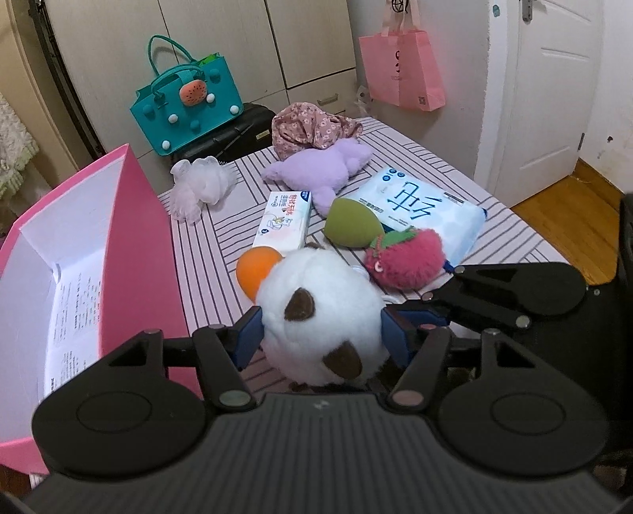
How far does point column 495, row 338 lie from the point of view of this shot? 3.2 in
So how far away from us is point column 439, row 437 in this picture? 1.8 in
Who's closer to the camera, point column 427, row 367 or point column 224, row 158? Point column 427, row 367
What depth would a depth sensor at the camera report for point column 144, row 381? 2.2 in
